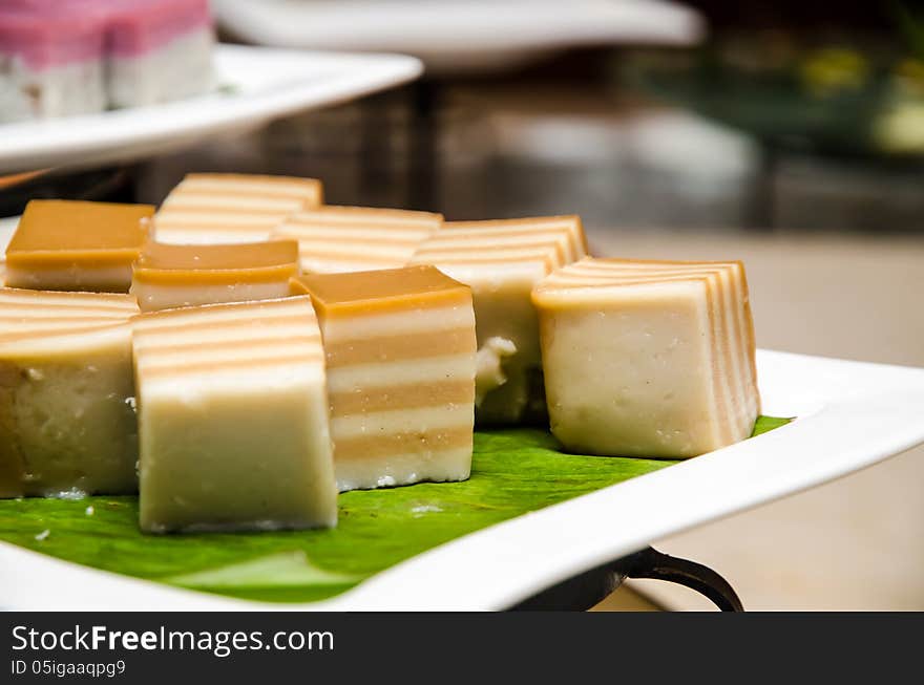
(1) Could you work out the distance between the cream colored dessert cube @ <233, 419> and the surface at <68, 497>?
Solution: roughly 4.5 cm
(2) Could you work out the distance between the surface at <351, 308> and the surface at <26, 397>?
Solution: roughly 6.3 cm
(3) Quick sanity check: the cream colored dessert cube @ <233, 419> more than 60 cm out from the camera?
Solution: nope
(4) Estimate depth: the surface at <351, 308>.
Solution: roughly 36.7 cm
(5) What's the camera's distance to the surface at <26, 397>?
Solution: roughly 36.1 cm
